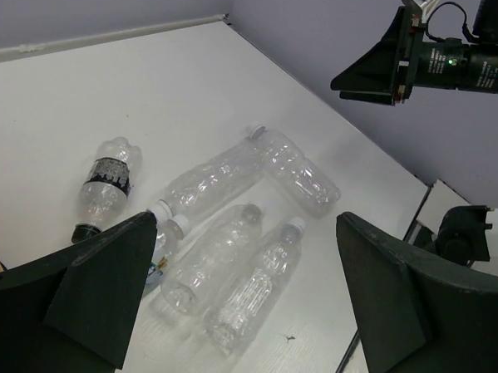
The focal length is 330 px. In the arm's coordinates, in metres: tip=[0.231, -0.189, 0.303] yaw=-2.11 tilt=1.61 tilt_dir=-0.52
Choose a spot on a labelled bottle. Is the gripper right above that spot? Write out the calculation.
Labelled bottle: at (234, 318)
Spot straight below the gripper: (160, 359)
Error right in the image ≈ 0.081 m
Error up in the image ≈ 0.051 m
Image right, in the arm's axes = (cos(yaw), sin(yaw)) = (cos(-2.11), sin(-2.11)) = (-0.513, -0.858)
Image up, in the arm's axes = (-sin(yaw), cos(yaw)) = (0.858, -0.513)
Move = error right × image right + error up × image up = 0.081 × (-0.513, -0.858) + 0.051 × (0.858, -0.513) = (0.002, -0.096) m
New position = tip + move = (0.231, -0.189) + (0.002, -0.096) = (0.233, -0.285) m
Length of the move = √(0.002² + (-0.096)²) = 0.096 m
Lined up (within 0.02 m)? 0.096 ≥ 0.02, so no
